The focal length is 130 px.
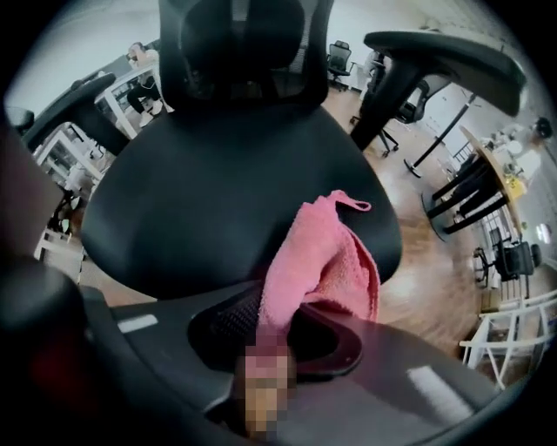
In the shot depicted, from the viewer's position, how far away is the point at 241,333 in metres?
0.069

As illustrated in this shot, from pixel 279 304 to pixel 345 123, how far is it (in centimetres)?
186.7

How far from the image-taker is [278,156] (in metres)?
0.148

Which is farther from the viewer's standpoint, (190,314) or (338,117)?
(338,117)

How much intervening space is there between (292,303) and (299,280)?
0.054 feet

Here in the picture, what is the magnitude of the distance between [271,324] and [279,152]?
171 millimetres

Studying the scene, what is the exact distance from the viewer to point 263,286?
94 mm

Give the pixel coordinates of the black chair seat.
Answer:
(201,187)

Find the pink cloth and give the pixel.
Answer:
(321, 255)

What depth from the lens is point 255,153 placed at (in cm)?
14.8

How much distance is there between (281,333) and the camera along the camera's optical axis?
0.248ft

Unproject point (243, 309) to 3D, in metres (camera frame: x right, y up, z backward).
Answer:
(-0.022, -0.056, -0.071)

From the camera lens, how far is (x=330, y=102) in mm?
1534

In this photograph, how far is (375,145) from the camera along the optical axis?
111.2 centimetres

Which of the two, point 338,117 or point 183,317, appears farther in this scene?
point 338,117

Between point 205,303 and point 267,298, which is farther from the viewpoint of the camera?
point 267,298

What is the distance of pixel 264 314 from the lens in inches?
3.14

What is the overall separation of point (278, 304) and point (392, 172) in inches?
57.46

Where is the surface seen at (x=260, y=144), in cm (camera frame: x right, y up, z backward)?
(-2.4, 9.9, -15.5)
